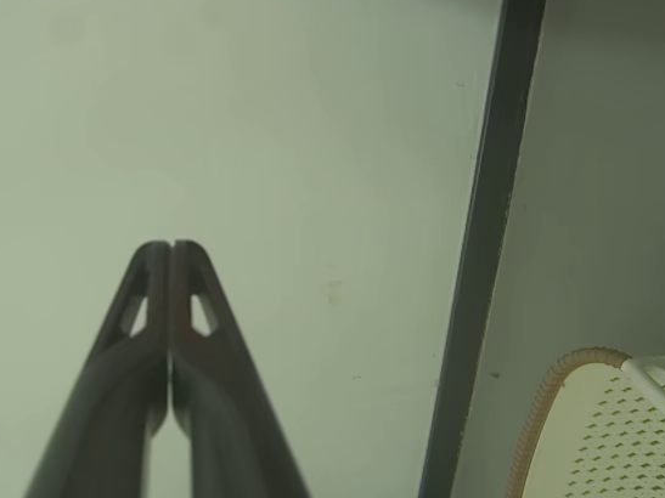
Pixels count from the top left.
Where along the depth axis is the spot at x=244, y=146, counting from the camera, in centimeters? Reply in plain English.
Depth: 59.1 centimeters.
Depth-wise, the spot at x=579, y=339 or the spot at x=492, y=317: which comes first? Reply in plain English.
Going with the spot at x=579, y=339.
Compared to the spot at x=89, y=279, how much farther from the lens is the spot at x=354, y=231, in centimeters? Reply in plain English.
By about 9.0 centimeters.
